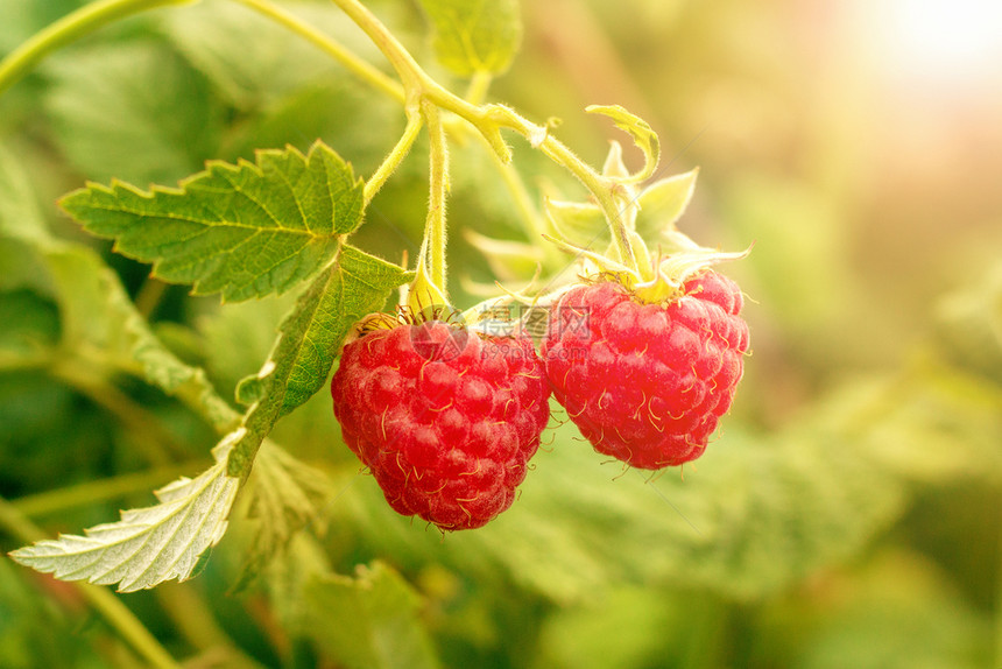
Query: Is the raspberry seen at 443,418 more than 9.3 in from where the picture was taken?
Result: no
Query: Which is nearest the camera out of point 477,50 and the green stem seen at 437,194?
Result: The green stem seen at 437,194 is closer to the camera.
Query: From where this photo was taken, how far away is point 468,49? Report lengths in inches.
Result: Approximately 5.8 in.
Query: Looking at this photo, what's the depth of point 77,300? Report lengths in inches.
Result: The depth is 6.3 in.
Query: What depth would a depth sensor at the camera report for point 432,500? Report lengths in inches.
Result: The depth is 4.5 in.
